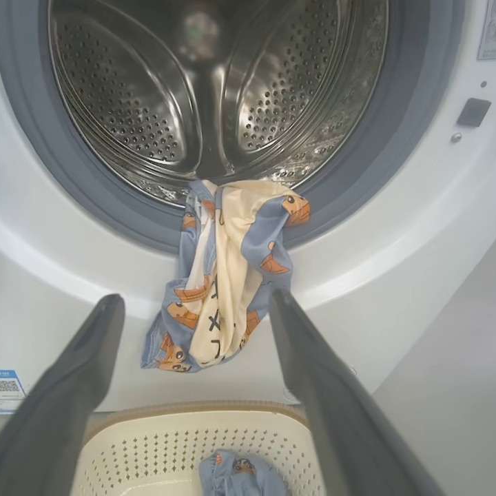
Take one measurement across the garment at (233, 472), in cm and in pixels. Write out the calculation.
Physical size ≈ 9.4 cm
Opposite edges: (199, 472), (277, 472)
Size in pixels = 277 - 199 = 78 px
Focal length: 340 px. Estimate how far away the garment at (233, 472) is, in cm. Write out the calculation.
Depth = focal length · physical size / size in pixels = 340 · 9.4 / 78 = 41.0 cm
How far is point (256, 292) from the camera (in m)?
0.339
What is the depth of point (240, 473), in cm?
39.2
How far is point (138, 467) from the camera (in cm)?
41.3
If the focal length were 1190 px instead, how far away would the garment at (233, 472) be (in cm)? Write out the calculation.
Depth = focal length · physical size / size in pixels = 1190 · 9.4 / 78 = 143.4 cm
